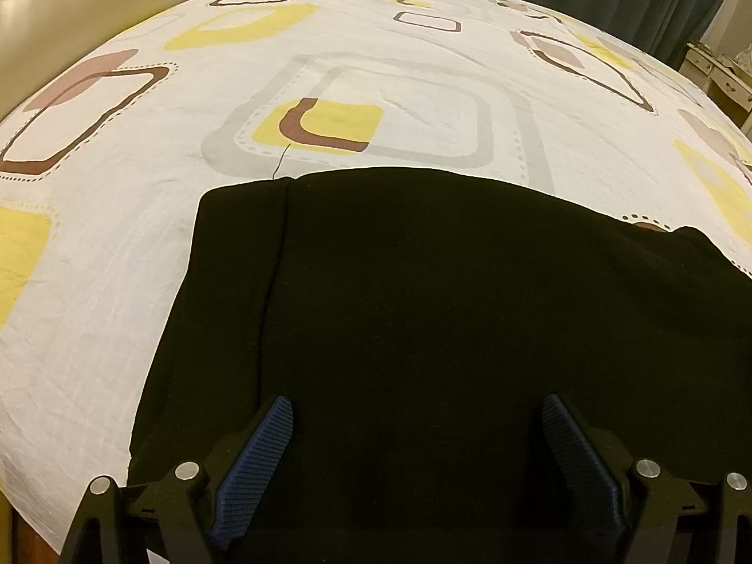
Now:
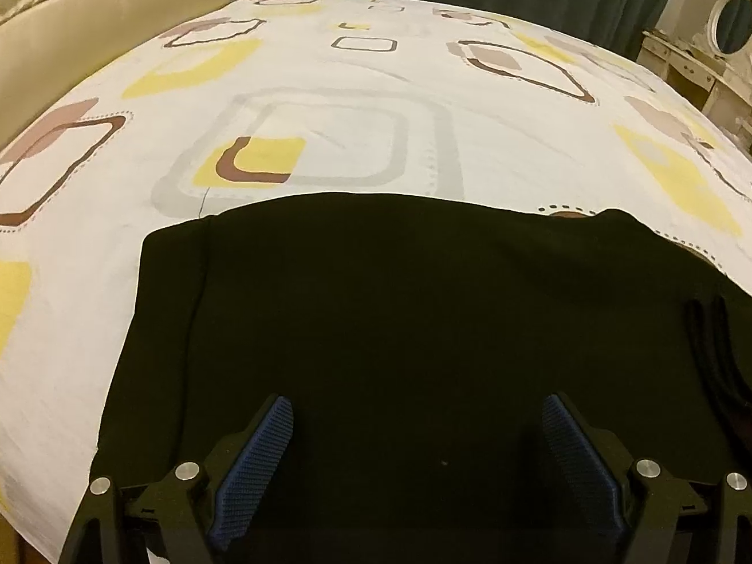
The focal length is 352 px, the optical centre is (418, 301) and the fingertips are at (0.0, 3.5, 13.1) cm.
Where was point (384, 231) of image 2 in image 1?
[500, 222]
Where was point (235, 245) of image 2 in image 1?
[320, 214]
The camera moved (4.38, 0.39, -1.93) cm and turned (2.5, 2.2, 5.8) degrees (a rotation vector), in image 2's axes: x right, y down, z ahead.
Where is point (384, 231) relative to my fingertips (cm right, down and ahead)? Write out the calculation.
Same point in image 1: (500, 222)
Lens distortion: small
Corrected for the turn = (500, 222) rotated by (-2.5, -2.2, -5.8) degrees = (478, 231)
Shift in x = 478 - 384 = 94 px
Pixels from centre = 478 - 418 = 60 px
Depth = (focal length · move right - pixels from centre · move ahead) / shift = (352 · 4.38 - 60 · (-1.93)) / 94 = (1541.76 - (-115.8)) / 94 = 1657.56 / 94 = 17.6 cm
Right of the camera = (x - centre x) · depth / focal length = (384 - 418) · 17.6 / 352 = -1.7 cm
Down from the camera = (y - centre y) · depth / focal length = (231 - 301) · 17.6 / 352 = -3.5 cm
Offset = (right, down, depth) - fingertips = (-1.7, -3.5, 17.6) - (0.0, 3.5, 13.1) = (-1.7, -7.0, 4.5) cm
If I closed now, would that point be between the fingertips? no
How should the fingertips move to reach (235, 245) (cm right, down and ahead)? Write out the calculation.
Same point in image 1: (320, 214)
Lens distortion: too large to triangulate
Depth by eye ≈ 15.8 cm
Right of the camera ≈ -9.2 cm
Down from the camera ≈ -2.8 cm
Offset = (right, down, depth) - fingertips = (-9.2, -2.8, 15.8) - (0.0, 3.5, 13.1) = (-9.2, -6.3, 2.7) cm
If I closed now, would that point be between the fingertips? no
